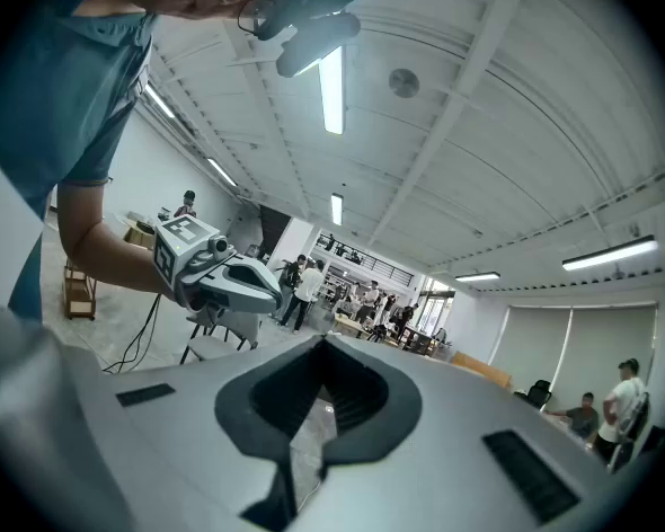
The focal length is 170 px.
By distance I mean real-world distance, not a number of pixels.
Operator: How far is the spot at pixel 466,340 to the spot at pixel 260,176?
Robot: 7.30 metres
Operator: Tell me: the spot at pixel 363,203 or the spot at pixel 365,122, which is nearer the camera?
Robot: the spot at pixel 365,122
Operator: Guess how far the spot at pixel 467,227 is from the lens.
Robot: 2.13 metres
Operator: which one is more distant the spot at pixel 275,162 or the spot at pixel 260,176
Robot: the spot at pixel 260,176
Operator: The spot at pixel 471,327: more than 3 metres from the lens or not? Answer yes or no.
Robot: yes
Operator: What distance is the spot at pixel 466,340 from the camera at?
Robot: 4.11 metres
Operator: Measure the spot at pixel 365,122 to the spot at pixel 471,327, straight line.
Robot: 5.79 metres
